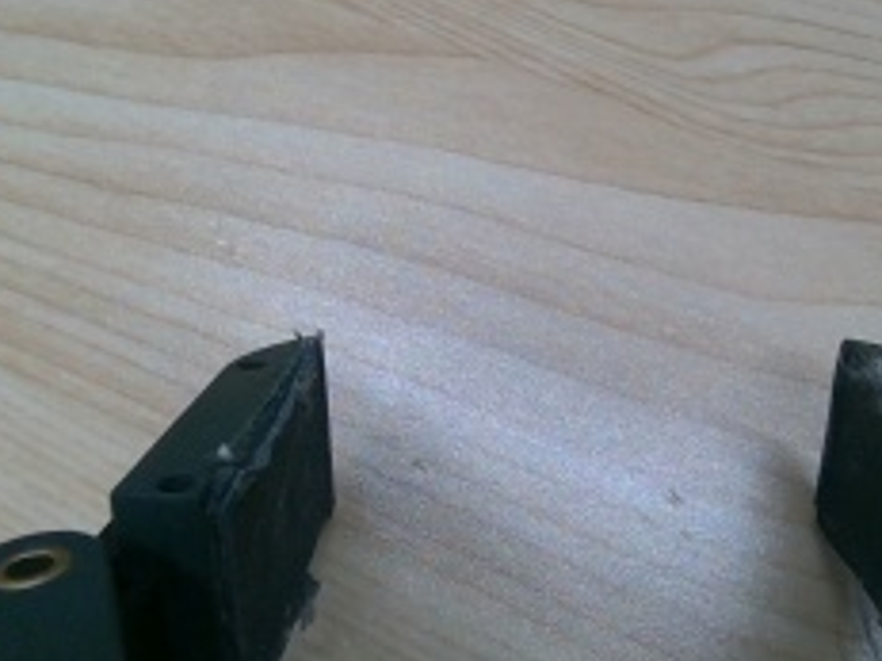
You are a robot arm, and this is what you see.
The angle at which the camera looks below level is 59 degrees.
